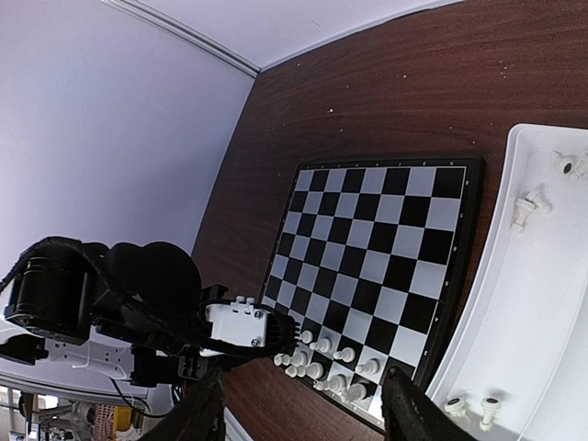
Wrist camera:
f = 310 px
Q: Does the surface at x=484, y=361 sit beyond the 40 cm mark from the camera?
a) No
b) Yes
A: a
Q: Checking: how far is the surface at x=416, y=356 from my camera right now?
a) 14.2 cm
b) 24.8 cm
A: b
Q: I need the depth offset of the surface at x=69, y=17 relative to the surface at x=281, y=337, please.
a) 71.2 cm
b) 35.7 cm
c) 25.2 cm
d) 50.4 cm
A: c
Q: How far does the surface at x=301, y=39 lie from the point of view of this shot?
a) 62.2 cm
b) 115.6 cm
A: a
